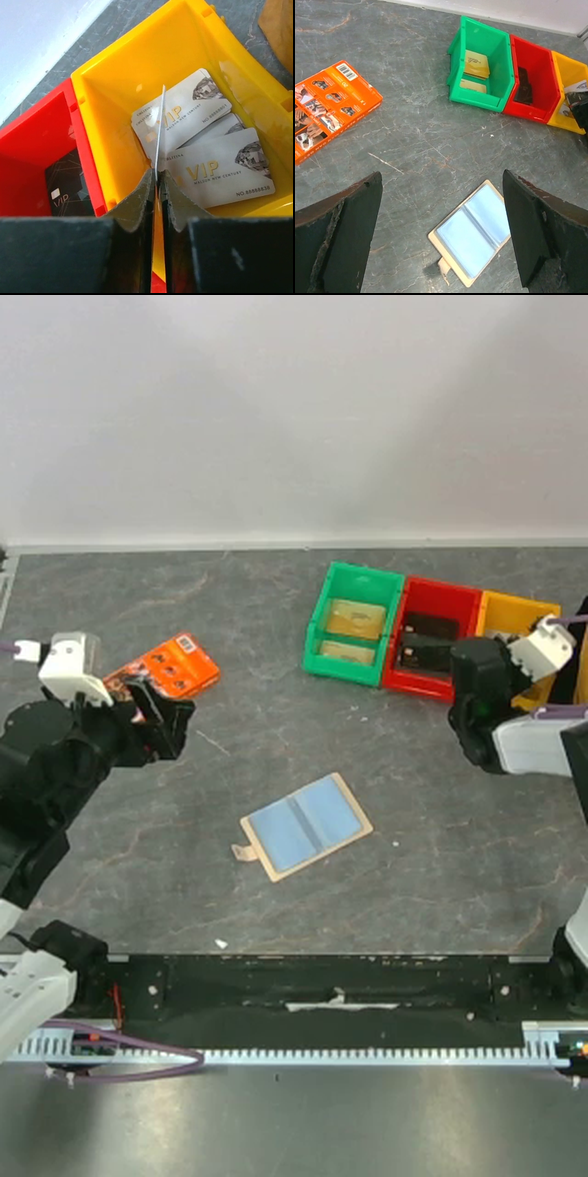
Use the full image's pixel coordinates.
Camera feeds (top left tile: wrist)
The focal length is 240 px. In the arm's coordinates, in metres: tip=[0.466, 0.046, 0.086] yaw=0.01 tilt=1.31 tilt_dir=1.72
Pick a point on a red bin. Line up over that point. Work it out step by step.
Red bin: at (21, 147)
Where the gripper would land: (188, 192)
Gap right in the picture ~ -0.155 m
Gap up in the picture ~ 0.051 m
Picture right, in the arm's axes = (cos(yaw), sin(yaw)) = (cos(0.01), sin(0.01)) = (1.000, 0.010)
Picture up, in the arm's axes = (-sin(yaw), cos(yaw)) = (-0.010, 1.000)
Move = gap right * picture right + gap up * picture up = -0.155 * (1.000, 0.010) + 0.051 * (-0.010, 1.000) = (-0.156, 0.049) m
Goal = tip + move = (0.466, 0.046) + (-0.156, 0.049) = (0.310, 0.095) m
Distance to move = sqrt((-0.156)**2 + 0.049**2) = 0.164 m
Lined up to begin with (within 0.02 m)? 0.164 >= 0.02, so no
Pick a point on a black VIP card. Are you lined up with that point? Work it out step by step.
Black VIP card: at (67, 186)
Where the gripper would land: (188, 192)
Gap right in the picture ~ -0.132 m
Gap up in the picture ~ 0.017 m
Picture right, in the arm's axes = (cos(yaw), sin(yaw)) = (cos(0.01), sin(0.01)) = (1.000, 0.010)
Picture up, in the arm's axes = (-sin(yaw), cos(yaw)) = (-0.010, 1.000)
Move = gap right * picture right + gap up * picture up = -0.132 * (1.000, 0.010) + 0.017 * (-0.010, 1.000) = (-0.132, 0.016) m
Goal = tip + move = (0.466, 0.046) + (-0.132, 0.016) = (0.334, 0.062) m
Distance to move = sqrt((-0.132)**2 + 0.016**2) = 0.133 m
Lined up (within 0.02 m)? 0.133 >= 0.02, so no
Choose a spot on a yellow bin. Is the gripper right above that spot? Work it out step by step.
Yellow bin: at (110, 116)
Where the gripper would land: (188, 192)
Gap right in the picture ~ -0.048 m
Gap up in the picture ~ 0.059 m
Picture right, in the arm's axes = (cos(yaw), sin(yaw)) = (cos(0.01), sin(0.01)) = (1.000, 0.010)
Picture up, in the arm's axes = (-sin(yaw), cos(yaw)) = (-0.010, 1.000)
Move = gap right * picture right + gap up * picture up = -0.048 * (1.000, 0.010) + 0.059 * (-0.010, 1.000) = (-0.049, 0.059) m
Goal = tip + move = (0.466, 0.046) + (-0.049, 0.059) = (0.417, 0.105) m
Distance to move = sqrt((-0.049)**2 + 0.059**2) = 0.077 m
Lined up (within 0.02 m)? 0.077 >= 0.02, so no
